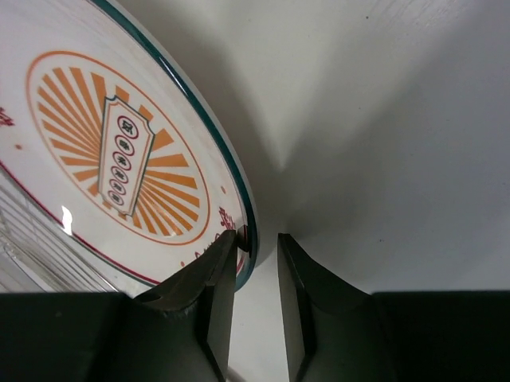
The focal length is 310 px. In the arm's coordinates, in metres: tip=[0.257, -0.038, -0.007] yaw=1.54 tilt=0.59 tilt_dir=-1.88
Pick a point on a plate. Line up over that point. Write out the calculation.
Plate: pixel (112, 141)
Spot straight below the gripper: (254, 240)
Offset right in the picture ~ -0.075 m
Offset up in the picture ~ 0.036 m
Picture right, in the arm's axes = (cos(yaw), sin(yaw)) = (cos(1.54), sin(1.54)) = (0.031, 1.000)
Picture up, in the arm's axes = (-sin(yaw), cos(yaw)) = (-1.000, 0.031)
Move = offset right * picture right + offset up * picture up = -0.075 * (0.031, 1.000) + 0.036 * (-1.000, 0.031) = (-0.038, -0.074) m
New position = tip + move = (0.257, -0.038) + (-0.038, -0.074) = (0.219, -0.112) m
Distance to move = sqrt((-0.038)**2 + (-0.074)**2) = 0.083 m
Already lined up (within 0.02 m)? 0.083 >= 0.02, so no
